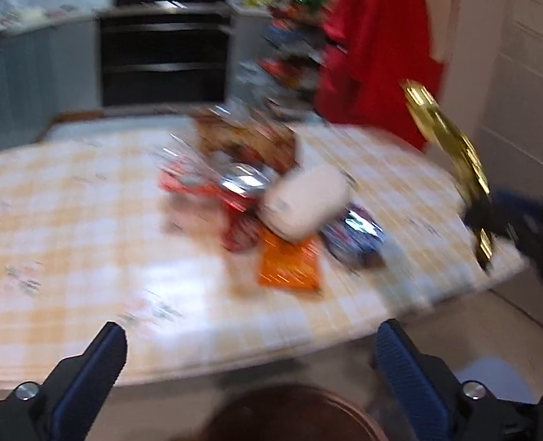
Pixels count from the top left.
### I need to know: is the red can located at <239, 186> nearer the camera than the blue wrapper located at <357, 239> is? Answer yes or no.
Yes.

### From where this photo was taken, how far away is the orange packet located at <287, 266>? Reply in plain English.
0.398 m or so.

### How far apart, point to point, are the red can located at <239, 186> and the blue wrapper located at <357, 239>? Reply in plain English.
It comes to 0.180 m.

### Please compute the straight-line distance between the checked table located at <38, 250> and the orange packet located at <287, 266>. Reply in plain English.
Approximately 0.340 m.

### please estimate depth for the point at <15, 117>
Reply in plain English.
Roughly 1.231 m.

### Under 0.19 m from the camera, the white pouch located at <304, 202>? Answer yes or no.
No.

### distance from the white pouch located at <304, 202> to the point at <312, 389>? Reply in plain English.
Straight line: 0.250 m.

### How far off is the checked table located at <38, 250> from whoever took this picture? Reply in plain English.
0.362 m, roughly.

